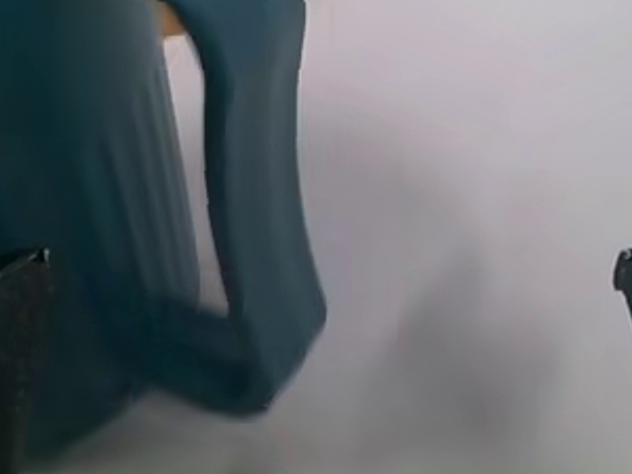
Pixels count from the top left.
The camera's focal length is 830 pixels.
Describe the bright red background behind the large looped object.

The background is whitish, not red.

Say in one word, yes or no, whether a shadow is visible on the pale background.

Yes

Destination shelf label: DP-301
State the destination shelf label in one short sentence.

The destination shelf label is DP-301.

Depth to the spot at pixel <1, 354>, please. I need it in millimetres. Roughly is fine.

80 millimetres.

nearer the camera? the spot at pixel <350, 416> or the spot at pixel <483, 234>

The spot at pixel <350, 416>.

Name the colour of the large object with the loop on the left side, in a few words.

Dark teal

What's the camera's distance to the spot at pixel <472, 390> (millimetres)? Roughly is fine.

149 millimetres.

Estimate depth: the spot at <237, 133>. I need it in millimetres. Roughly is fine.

94 millimetres.

